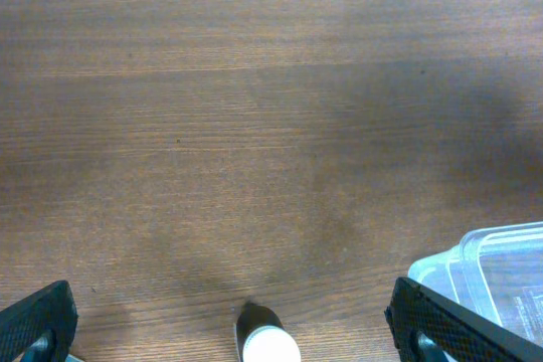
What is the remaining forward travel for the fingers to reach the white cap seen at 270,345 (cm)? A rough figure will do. roughly 5 centimetres
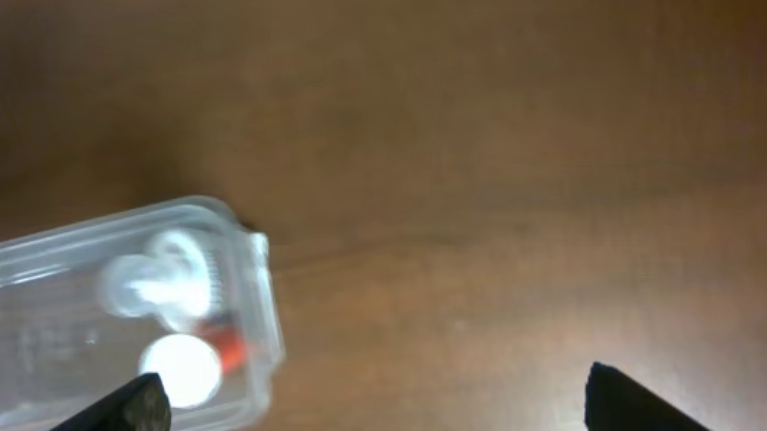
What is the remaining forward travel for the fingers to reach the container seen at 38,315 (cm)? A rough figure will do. roughly 24 centimetres
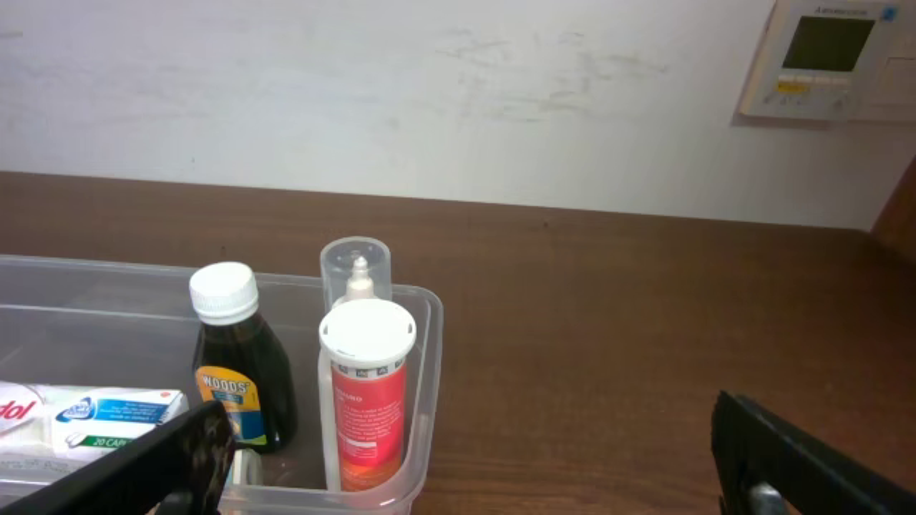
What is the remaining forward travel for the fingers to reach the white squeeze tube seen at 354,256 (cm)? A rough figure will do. roughly 11 centimetres
